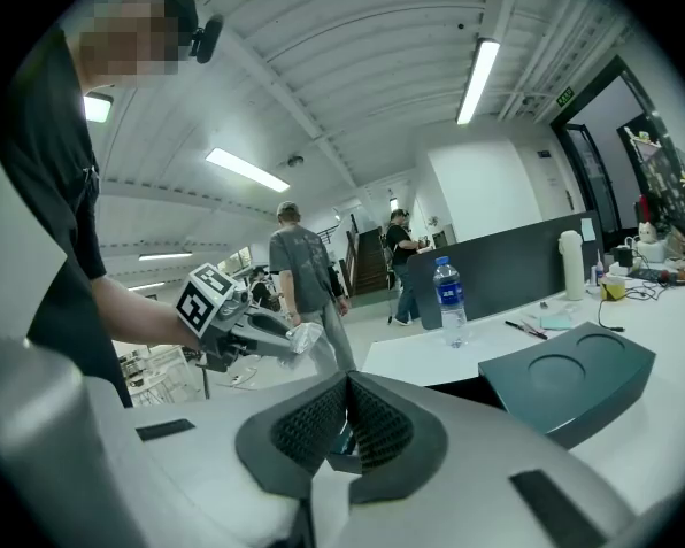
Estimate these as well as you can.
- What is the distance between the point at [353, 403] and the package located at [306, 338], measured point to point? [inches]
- 6.4 inches
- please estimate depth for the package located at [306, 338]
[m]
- 0.240 metres
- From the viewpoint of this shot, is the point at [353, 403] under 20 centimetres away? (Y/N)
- Y
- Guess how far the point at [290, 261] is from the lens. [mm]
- 1233 millimetres
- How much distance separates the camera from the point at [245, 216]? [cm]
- 316.7 centimetres
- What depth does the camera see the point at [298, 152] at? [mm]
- 2076 millimetres
